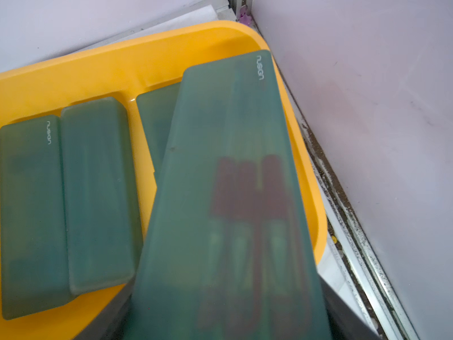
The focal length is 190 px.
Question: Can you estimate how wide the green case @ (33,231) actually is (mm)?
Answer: Close to 68mm.

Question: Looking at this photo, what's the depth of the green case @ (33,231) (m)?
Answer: Roughly 0.199m.

